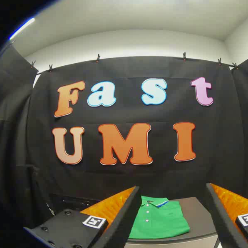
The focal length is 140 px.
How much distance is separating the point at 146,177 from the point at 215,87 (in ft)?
4.04

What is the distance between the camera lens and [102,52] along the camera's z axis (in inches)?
66.89

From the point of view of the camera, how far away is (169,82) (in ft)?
3.99

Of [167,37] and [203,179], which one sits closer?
[203,179]

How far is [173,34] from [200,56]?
0.69m

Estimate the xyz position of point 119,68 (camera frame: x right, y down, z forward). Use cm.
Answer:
(-8.9, -65.6, 134.6)

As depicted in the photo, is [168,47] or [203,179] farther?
[168,47]

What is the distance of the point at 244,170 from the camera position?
87.8 centimetres

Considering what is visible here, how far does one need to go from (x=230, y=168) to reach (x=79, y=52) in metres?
2.59

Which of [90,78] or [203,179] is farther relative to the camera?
[90,78]

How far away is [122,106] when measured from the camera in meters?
1.19

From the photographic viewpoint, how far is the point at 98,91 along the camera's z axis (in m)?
1.27

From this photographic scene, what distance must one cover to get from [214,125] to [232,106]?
37.5cm

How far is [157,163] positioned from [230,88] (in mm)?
1221

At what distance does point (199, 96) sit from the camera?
113.0 cm

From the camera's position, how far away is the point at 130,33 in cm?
178.9

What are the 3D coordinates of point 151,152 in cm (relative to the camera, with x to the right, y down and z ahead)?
(20.7, 26.0, 103.3)

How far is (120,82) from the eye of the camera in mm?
1264

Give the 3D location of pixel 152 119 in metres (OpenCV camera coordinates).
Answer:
(0.236, -0.046, 1.107)

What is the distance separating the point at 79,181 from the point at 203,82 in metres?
1.60

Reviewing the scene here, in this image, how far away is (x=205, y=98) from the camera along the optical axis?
1.12m
